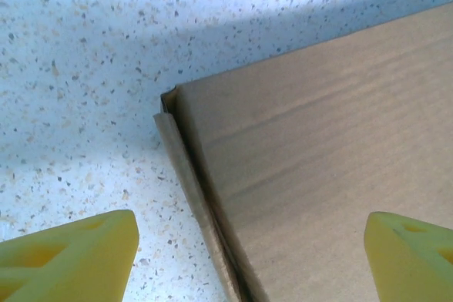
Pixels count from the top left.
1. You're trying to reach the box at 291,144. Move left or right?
right
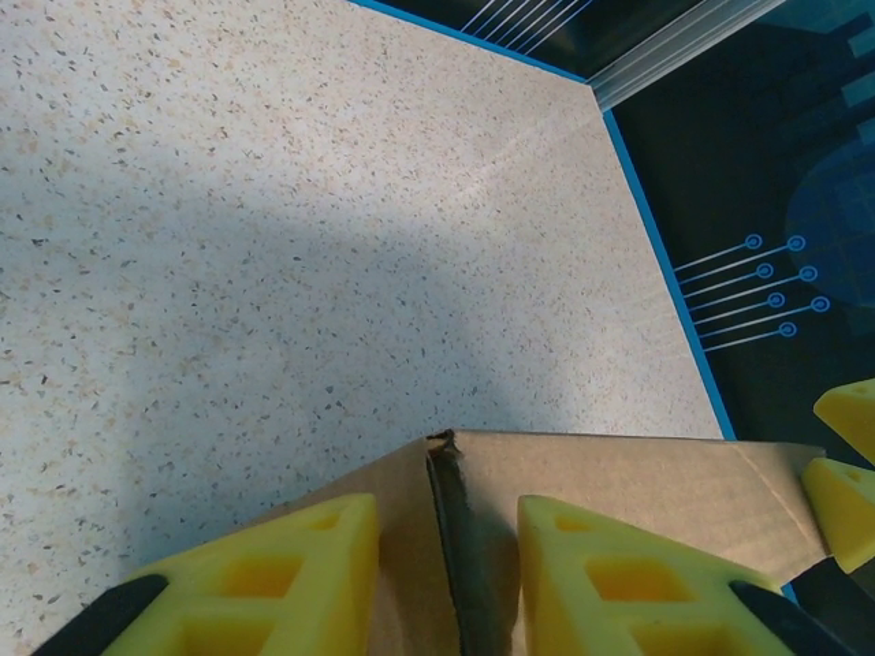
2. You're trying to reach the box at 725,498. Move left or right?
right
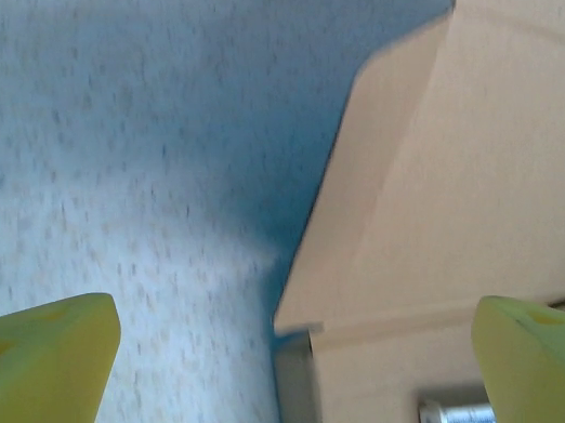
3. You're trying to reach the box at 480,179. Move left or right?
right
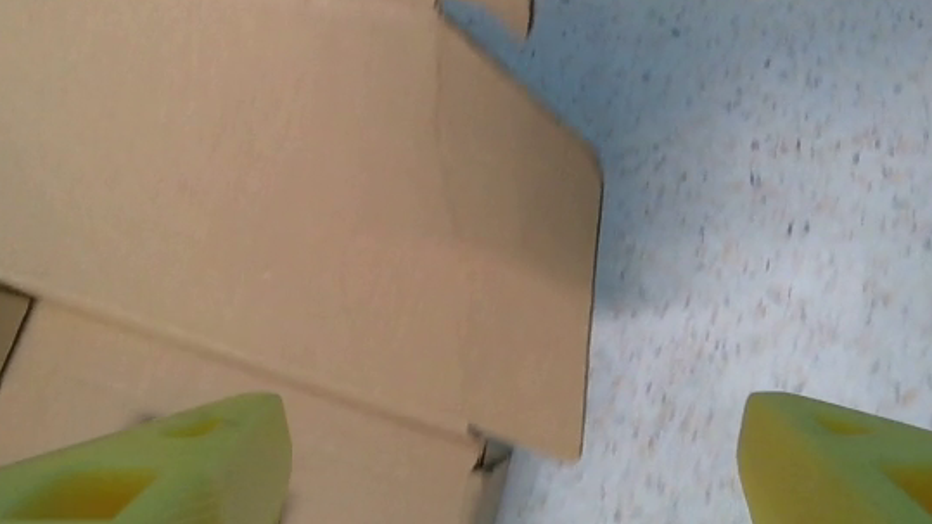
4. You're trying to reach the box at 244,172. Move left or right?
left
